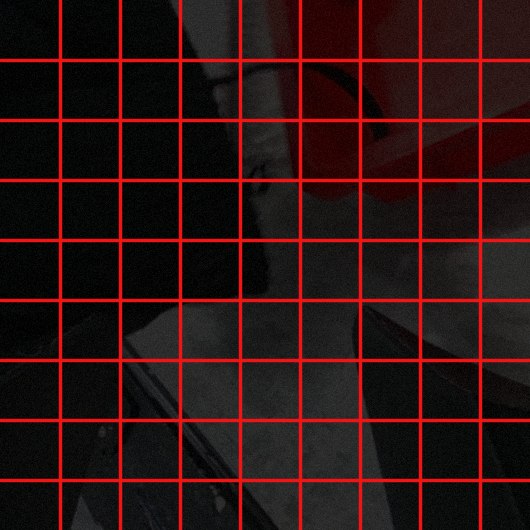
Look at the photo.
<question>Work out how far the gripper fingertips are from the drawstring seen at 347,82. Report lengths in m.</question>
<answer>~0.155 m.</answer>
